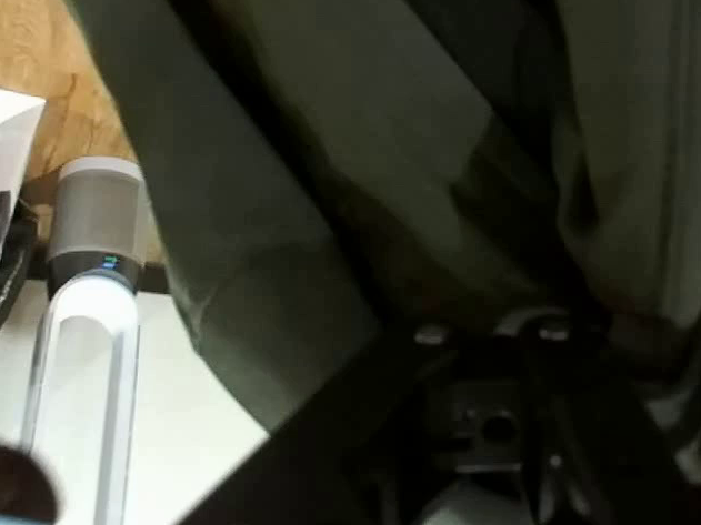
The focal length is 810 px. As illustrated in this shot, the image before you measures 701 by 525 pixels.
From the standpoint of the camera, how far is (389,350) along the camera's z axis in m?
0.121

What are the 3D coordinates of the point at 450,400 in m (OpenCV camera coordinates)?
(0.014, 0.019, 0.111)

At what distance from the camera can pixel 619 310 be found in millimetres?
126

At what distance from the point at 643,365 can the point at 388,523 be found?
0.047 m

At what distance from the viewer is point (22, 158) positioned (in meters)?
2.100

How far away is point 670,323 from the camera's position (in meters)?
0.125

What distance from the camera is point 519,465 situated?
0.394 ft

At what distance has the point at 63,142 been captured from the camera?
2137 millimetres

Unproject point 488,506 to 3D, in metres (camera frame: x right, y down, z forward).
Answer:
(0.021, 0.036, 0.122)

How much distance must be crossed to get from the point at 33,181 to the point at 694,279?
233.3cm

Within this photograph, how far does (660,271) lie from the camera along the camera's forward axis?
0.404 feet

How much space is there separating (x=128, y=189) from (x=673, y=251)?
2.170 meters

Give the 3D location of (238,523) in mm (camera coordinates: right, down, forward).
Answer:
(-11, 28, 91)

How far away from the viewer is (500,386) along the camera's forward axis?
0.113 meters

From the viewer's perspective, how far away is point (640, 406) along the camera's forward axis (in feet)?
0.316
